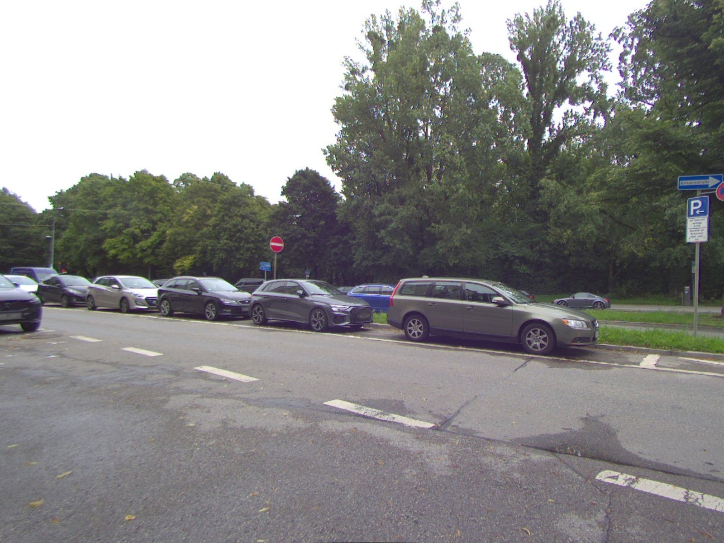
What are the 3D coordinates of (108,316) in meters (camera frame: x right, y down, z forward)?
(-8.36, 1.45, 14.84)

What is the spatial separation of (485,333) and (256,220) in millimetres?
55757

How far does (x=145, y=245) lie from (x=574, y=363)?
222ft

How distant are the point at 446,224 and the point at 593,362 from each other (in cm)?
3702

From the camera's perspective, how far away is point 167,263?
69445 mm

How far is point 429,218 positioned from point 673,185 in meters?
38.4

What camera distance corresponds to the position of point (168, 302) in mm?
16693

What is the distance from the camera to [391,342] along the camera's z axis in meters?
9.75

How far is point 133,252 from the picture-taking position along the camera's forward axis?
68.3 m

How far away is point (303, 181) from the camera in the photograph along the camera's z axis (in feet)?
176

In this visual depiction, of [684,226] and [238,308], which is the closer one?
[238,308]

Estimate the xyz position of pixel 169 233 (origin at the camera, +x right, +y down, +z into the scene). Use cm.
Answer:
(-2720, -513, 6344)

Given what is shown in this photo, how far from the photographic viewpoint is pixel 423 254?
4668cm

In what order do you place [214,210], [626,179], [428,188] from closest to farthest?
[626,179]
[428,188]
[214,210]

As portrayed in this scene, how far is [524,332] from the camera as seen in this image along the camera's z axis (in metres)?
9.13

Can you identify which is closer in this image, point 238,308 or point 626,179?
point 238,308

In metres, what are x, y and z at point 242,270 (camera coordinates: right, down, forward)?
(-19.76, -0.15, 74.24)

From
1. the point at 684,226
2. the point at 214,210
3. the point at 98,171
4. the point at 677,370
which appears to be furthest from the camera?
the point at 98,171

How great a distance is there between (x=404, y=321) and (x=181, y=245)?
196ft

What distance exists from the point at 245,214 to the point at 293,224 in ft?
37.9

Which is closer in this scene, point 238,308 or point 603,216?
point 238,308

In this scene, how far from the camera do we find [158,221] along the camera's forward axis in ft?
222

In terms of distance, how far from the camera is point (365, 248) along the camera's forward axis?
166 ft
